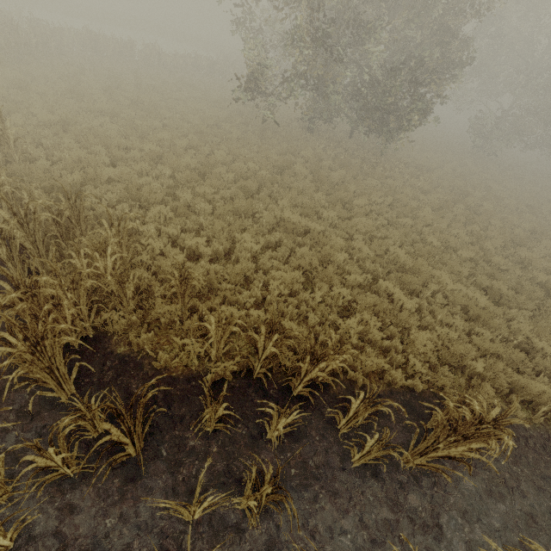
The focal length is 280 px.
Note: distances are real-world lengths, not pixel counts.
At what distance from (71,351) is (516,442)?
8791 millimetres

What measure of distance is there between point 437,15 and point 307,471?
20768 millimetres

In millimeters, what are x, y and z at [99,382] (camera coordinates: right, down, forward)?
(-2963, 1804, 4637)

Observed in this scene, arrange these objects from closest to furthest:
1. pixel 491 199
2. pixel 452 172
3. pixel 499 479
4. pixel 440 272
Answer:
pixel 499 479 < pixel 440 272 < pixel 491 199 < pixel 452 172

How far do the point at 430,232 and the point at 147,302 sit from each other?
11436 millimetres

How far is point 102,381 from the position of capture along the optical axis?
15.3ft

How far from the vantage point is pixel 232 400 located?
491 cm

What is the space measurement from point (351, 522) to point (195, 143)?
44.7 ft

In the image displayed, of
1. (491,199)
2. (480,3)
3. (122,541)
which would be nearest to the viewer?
(122,541)

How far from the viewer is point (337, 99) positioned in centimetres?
1641

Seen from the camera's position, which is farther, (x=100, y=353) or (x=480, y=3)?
(x=480, y=3)

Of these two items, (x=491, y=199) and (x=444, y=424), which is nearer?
(x=444, y=424)

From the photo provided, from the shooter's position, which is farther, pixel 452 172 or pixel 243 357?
pixel 452 172

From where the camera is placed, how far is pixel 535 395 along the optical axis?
6.22m

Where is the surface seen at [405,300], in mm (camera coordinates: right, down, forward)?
(3397, 643, 7223)

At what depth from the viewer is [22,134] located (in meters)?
9.56

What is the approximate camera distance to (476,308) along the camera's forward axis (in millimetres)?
8125

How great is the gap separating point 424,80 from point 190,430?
706 inches

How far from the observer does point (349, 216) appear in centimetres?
1075

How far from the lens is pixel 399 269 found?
9047 mm

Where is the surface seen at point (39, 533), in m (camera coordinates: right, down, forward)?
(-2.82, 3.08, 3.29)

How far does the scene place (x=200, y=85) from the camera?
2298cm
